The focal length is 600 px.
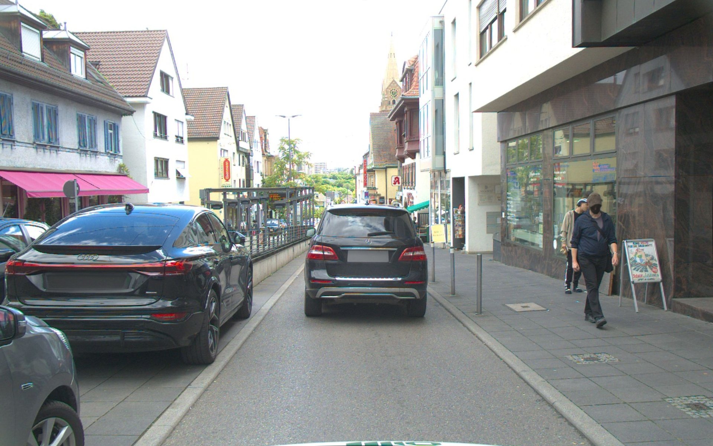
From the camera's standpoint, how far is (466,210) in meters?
24.2

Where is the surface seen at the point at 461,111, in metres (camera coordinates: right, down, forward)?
(4.07, -4.24, 24.66)

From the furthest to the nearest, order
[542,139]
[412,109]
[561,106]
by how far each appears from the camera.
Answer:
[412,109] > [542,139] > [561,106]

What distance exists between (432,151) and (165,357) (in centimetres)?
2331

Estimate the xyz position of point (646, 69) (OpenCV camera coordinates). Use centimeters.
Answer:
(446, -224, 941)

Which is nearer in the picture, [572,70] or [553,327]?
[553,327]

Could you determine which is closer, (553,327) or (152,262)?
(152,262)

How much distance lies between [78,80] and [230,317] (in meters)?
23.2

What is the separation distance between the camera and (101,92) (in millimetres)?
29233

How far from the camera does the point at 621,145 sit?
34.2 feet

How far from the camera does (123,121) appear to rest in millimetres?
35287

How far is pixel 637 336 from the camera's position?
733cm

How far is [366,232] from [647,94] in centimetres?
487

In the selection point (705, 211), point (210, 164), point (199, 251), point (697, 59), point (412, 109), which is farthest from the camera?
point (210, 164)

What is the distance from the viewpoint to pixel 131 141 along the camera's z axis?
35.4m

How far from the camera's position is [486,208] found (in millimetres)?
23528

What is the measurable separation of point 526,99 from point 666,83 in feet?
21.6

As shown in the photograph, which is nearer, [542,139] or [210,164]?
[542,139]

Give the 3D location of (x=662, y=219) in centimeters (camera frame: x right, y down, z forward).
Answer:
(461, 0, 922)

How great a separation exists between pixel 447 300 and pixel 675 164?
4.43 metres

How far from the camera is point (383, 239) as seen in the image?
8.62m

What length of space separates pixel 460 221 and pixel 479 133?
18.5 ft

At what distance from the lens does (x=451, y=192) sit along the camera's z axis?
27023 millimetres
